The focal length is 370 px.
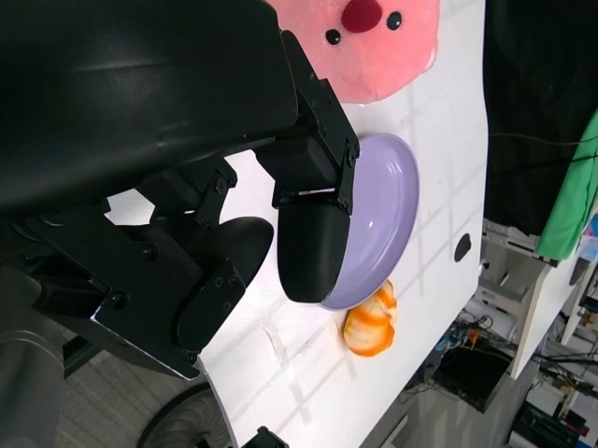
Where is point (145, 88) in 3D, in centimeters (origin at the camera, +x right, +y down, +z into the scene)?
(-2.7, -2.3, 6.3)

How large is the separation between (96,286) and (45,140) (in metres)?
0.031

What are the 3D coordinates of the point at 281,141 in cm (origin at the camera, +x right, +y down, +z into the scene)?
(-0.7, -2.6, 11.8)

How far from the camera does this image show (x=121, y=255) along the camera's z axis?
0.077 m

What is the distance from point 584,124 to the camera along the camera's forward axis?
2.435 feet

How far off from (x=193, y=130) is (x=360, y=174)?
347mm

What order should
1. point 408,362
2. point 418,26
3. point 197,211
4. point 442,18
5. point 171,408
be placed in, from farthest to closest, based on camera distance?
point 171,408 > point 408,362 > point 442,18 > point 418,26 > point 197,211

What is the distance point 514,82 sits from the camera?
0.773 meters

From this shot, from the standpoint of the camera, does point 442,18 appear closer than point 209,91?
No

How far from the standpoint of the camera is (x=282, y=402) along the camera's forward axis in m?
0.460

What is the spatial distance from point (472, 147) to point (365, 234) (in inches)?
10.77

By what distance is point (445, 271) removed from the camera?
691 mm

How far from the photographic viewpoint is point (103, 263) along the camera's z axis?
73 mm

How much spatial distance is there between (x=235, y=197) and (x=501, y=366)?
114.80 inches

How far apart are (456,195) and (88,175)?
0.620 metres

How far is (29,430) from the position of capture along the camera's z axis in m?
0.338

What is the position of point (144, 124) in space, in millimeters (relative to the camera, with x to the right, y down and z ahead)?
(-27, -17, 63)

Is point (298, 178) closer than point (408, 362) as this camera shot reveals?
Yes

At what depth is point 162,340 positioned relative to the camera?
0.280 feet

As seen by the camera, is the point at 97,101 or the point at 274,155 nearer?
the point at 97,101

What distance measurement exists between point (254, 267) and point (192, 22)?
71 mm

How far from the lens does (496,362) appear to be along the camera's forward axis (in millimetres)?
2634

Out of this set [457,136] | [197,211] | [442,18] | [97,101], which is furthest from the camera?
[457,136]
